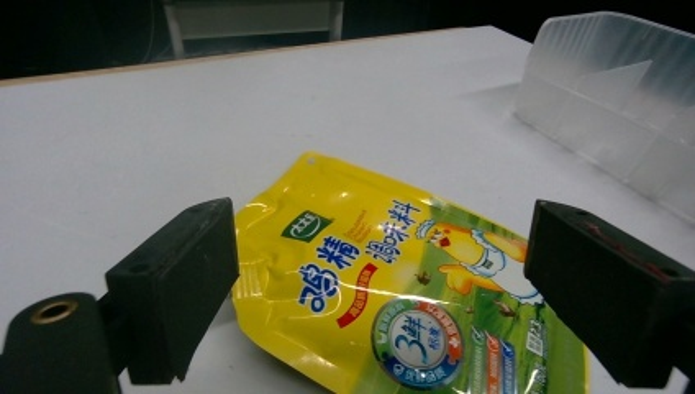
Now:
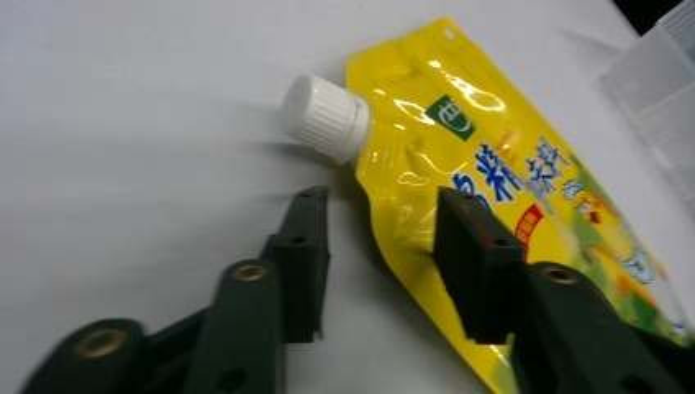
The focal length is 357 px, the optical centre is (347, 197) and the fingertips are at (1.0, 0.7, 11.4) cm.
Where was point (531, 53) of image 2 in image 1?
[434, 127]
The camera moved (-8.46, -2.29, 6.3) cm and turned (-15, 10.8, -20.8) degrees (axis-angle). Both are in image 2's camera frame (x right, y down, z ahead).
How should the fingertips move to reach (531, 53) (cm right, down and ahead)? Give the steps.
Same point in image 1: (434, 127)
Lens distortion: small
Corrected for the turn = (434, 127) rotated by (15, -10.8, 20.8) degrees = (407, 55)
Shift in x = 407 − 531 = -124 px
Pixels from centre = 407 − 347 = 60 px
Depth = (focal length × move right − pixels from centre × move ahead) / shift = (357 × (-8.46) − 60 × 6.3) / (-124) = (-3020.22 − 378) / (-124) = -3398.22 / (-124) = 27.4 cm
Right of the camera ≈ 14.3 cm
Down from the camera ≈ -11.2 cm
Offset = (right, down, depth) − fingertips = (14.3, -11.2, 27.4) − (1.0, 0.7, 11.4) = (13.3, -11.9, 16.0) cm
Would closing now pinch that exact spot? no
